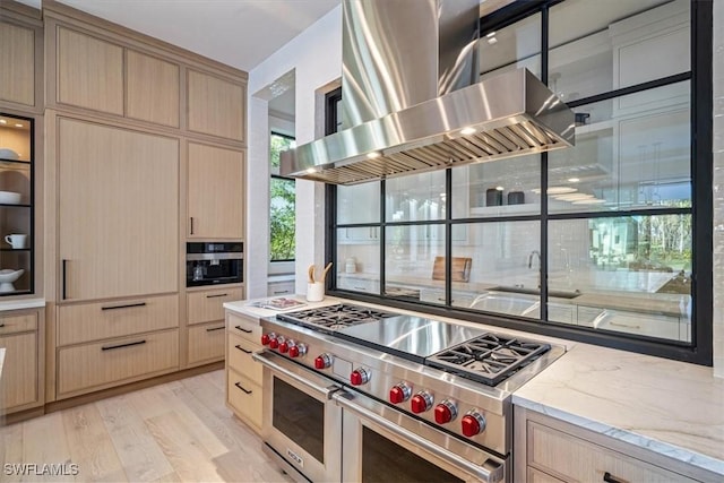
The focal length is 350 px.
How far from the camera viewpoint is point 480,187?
212cm

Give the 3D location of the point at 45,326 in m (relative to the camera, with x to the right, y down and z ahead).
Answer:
(-2.23, 0.60, 2.45)

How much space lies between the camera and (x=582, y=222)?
5.19 ft

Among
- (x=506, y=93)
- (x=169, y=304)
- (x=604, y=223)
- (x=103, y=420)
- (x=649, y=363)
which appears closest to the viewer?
(x=506, y=93)

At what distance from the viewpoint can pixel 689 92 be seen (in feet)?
4.28

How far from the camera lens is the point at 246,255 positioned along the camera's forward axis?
3.54 meters

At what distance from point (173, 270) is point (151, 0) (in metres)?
2.05

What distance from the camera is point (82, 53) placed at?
2.60 metres

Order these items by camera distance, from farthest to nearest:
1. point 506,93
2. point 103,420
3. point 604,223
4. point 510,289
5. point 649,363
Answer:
1. point 103,420
2. point 510,289
3. point 604,223
4. point 649,363
5. point 506,93

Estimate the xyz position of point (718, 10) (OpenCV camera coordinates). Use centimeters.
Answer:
(113, -73, 110)

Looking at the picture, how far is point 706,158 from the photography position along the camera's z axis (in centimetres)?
119

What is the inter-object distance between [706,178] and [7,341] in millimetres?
3783

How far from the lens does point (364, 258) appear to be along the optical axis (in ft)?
8.48

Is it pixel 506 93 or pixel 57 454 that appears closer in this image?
pixel 506 93

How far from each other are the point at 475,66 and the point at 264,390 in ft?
6.44

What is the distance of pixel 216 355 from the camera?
10.9 feet

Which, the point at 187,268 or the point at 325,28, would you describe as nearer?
the point at 325,28

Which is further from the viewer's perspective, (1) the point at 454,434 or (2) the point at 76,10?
(2) the point at 76,10

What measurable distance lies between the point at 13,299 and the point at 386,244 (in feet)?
8.73

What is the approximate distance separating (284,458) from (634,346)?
1665mm

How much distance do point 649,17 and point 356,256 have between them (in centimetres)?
203

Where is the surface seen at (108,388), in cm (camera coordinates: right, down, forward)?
(-200, 116, 273)

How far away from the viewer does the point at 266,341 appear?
1.87m
